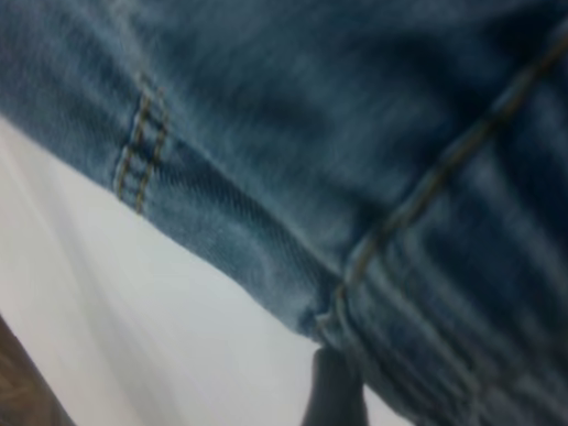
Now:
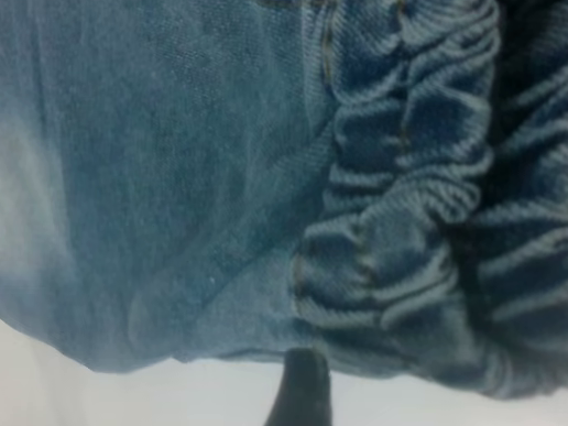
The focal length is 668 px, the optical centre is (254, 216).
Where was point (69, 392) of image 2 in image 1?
[96, 224]
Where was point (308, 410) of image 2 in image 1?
on the gripper
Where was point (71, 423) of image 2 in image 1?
[107, 268]
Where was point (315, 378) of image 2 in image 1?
on the gripper
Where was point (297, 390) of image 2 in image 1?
on the gripper
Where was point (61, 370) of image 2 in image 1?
[80, 196]
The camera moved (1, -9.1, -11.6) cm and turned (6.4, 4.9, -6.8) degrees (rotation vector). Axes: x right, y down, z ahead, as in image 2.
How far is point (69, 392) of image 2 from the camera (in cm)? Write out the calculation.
Match in image 1: (96, 224)
Lens distortion: small
Without the rotation = (96, 224) rotated by (-6.4, -4.9, 6.8) degrees = (29, 277)
Parallax in y = 277 - 392 = -115 px
Pixels from centre = 277 - 216 = 61 px
Depth = (focal length * move down - pixels from centre * move ahead) / parallax = (668 * (-9.1) - 61 * (-11.6)) / (-115) = (-6078.8 - (-707.6)) / (-115) = -5371.2 / (-115) = 46.7 cm
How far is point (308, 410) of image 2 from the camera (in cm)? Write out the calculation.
Match in image 1: it moves with the camera, so can't triangulate
Depth by eye: about 10.0 cm
